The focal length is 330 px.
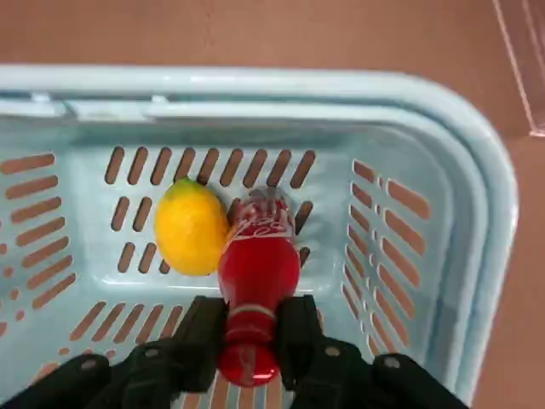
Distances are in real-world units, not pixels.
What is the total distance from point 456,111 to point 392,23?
19.4cm

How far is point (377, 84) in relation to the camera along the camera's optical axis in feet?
0.372

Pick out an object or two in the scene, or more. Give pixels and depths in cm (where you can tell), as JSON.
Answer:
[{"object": "red drink bottle", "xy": [258, 269]}, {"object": "yellow fruit", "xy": [190, 227], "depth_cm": 26.2}, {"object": "blue basket", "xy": [417, 127], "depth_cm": 11.9}]

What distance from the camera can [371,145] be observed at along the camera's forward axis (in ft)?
0.775

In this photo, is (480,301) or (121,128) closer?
(480,301)

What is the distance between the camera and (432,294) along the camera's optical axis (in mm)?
159

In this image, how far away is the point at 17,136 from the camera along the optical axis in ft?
0.786

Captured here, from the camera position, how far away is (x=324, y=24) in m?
0.268

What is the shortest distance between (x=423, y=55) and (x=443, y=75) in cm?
2.4

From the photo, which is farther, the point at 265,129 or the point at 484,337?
the point at 265,129

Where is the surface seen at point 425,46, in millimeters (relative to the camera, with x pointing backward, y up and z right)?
(-270, 134, 124)

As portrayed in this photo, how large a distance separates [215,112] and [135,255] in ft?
0.841

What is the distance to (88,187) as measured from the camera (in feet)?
1.017

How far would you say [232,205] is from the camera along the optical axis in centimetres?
31.3

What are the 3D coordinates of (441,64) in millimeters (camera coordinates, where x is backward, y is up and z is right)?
(-274, 120, 139)

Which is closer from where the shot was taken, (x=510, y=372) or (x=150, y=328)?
(x=150, y=328)

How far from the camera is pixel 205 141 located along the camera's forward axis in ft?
0.973

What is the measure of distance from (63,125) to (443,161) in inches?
11.18
